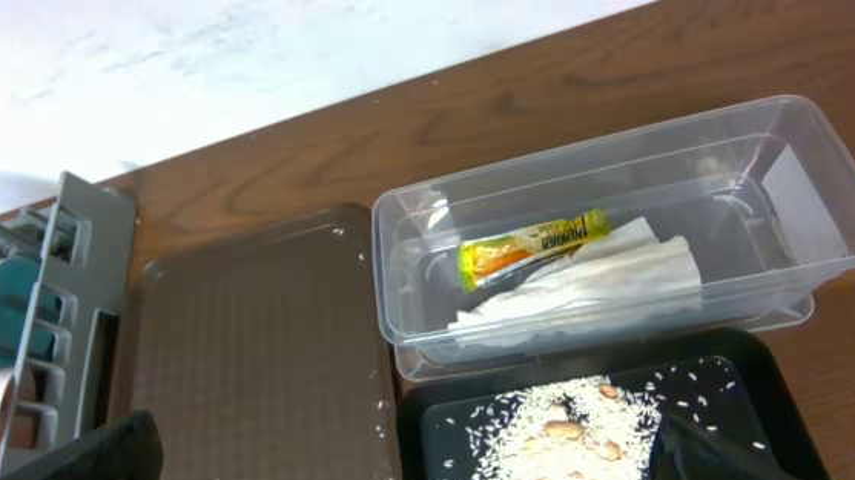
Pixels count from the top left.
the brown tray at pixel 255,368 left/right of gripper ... Left
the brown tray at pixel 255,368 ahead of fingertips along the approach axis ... 33.2cm
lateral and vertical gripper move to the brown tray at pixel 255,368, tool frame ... Left: 14.3cm and down: 21.6cm
